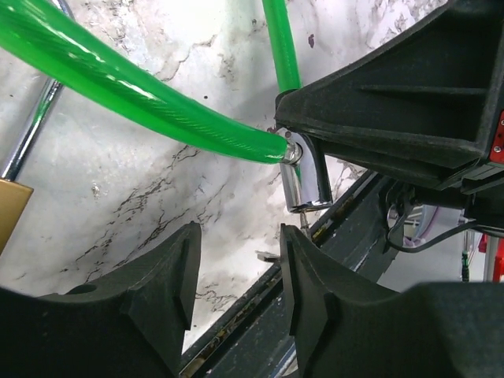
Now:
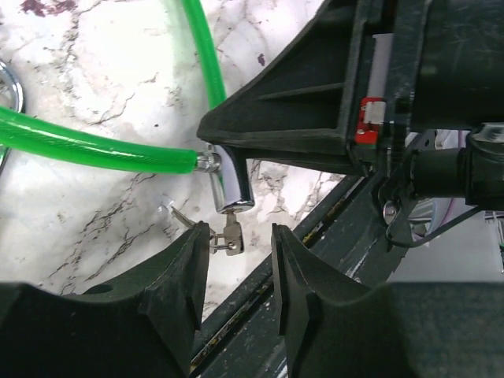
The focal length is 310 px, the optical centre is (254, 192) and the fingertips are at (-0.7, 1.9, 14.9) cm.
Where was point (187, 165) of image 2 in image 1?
[269, 153]
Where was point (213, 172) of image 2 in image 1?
[291, 165]
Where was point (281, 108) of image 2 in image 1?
[383, 103]
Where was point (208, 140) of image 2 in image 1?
[287, 126]
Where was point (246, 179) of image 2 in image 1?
[324, 178]
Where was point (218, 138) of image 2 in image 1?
[303, 125]
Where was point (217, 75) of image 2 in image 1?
[290, 51]
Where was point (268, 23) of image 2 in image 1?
[323, 1]
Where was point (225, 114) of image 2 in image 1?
[314, 99]
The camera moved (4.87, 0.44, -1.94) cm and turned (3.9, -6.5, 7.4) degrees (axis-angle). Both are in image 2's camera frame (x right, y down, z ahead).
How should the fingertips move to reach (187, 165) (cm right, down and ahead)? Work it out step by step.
In image 1: (269, 153)
Lens distortion: small
Without the rotation = (269, 153) rotated by (-3.9, 6.5, -7.4) degrees = (300, 170)
Parallax in x = 300 - 187 = 113 px
Pixels from centre = 300 - 254 = 46 px
Depth = (focal length * move right - pixels from centre * move ahead) / parallax = (310 * 4.87 - 46 * (-1.94)) / 113 = (1509.7 - (-89.24)) / 113 = 1598.94 / 113 = 14.1 cm
Right of the camera = (x - centre x) * depth / focal length = (187 - 254) * 14.1 / 310 = -3.0 cm
Down from the camera = (y - centre y) * depth / focal length = (165 - 192) * 14.1 / 310 = -1.2 cm
Offset = (right, down, depth) - fingertips = (-3.0, -1.2, 14.1) - (-0.7, 1.9, 14.9) = (-2.3, -3.1, -0.8) cm
Would closing now pinch that exact spot? no
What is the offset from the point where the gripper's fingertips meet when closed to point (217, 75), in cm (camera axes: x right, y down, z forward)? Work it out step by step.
In image 1: (290, 51)
Lens distortion: small
Without the rotation = (290, 51) rotated by (-3.9, 6.5, -7.4) degrees = (308, 68)
Parallax in x = 308 - 217 = 91 px
Pixels from centre = 308 - 254 = 54 px
Depth = (focal length * move right - pixels from centre * move ahead) / parallax = (310 * 4.87 - 54 * (-1.94)) / 91 = (1509.7 - (-104.76)) / 91 = 1614.46 / 91 = 17.7 cm
Right of the camera = (x - centre x) * depth / focal length = (217 - 254) * 17.7 / 310 = -2.1 cm
Down from the camera = (y - centre y) * depth / focal length = (75 - 192) * 17.7 / 310 = -6.7 cm
Offset = (right, down, depth) - fingertips = (-2.1, -6.7, 17.7) - (-0.7, 1.9, 14.9) = (-1.4, -8.6, 2.8) cm
Would closing now pinch that exact spot? no
